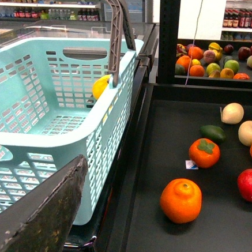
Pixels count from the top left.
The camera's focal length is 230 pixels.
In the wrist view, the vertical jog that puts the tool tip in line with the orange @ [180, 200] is 319 millimeters down.
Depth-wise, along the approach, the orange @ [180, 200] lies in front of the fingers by 245 millimeters.
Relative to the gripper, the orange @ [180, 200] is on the right.
